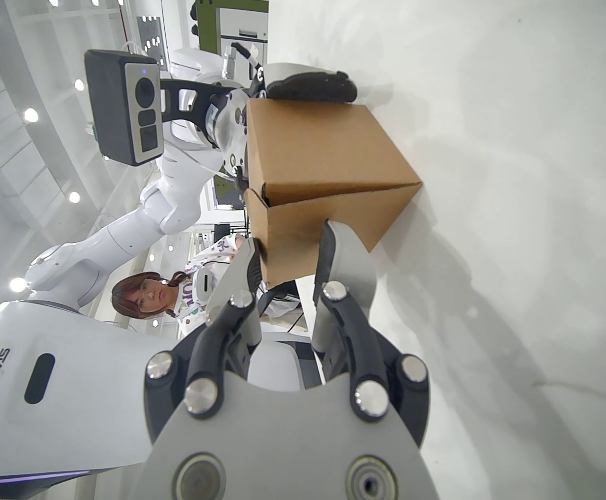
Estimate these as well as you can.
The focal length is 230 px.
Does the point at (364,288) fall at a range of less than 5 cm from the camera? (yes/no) No.
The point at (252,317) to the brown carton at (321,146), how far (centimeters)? Straight line: 9.1 cm.
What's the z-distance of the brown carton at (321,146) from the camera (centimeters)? 11.9 cm, roughly.
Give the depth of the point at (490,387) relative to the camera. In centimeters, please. I'd say 7.9 cm.
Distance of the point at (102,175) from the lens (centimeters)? 479.4 cm from the camera.
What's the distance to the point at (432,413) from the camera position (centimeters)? Close to 10.9 cm.
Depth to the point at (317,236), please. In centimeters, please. It's 12.0 cm away.
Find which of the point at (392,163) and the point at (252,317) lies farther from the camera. the point at (392,163)
